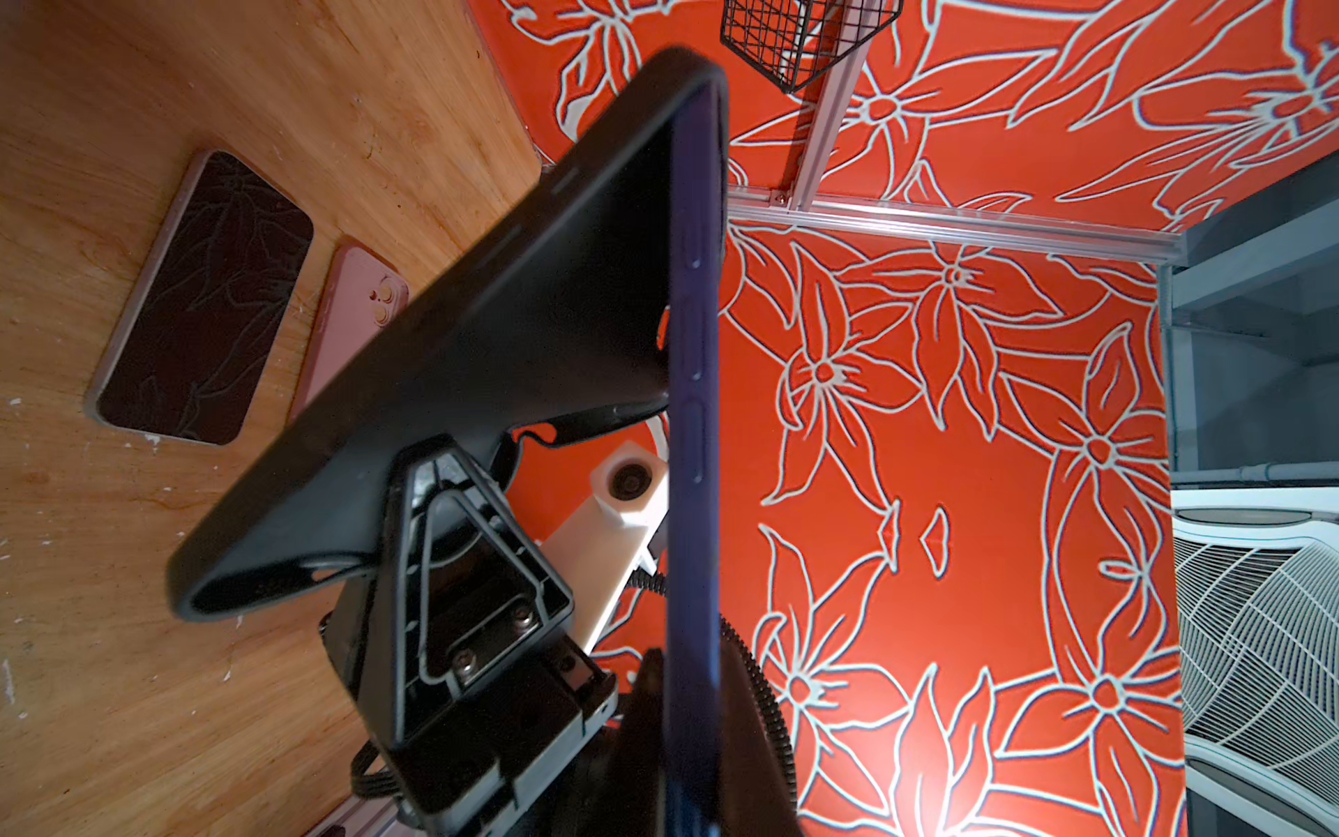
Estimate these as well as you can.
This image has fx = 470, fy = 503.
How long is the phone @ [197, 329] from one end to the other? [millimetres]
Roughly 146 millimetres.

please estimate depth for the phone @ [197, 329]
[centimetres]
Approximately 25.6 centimetres.

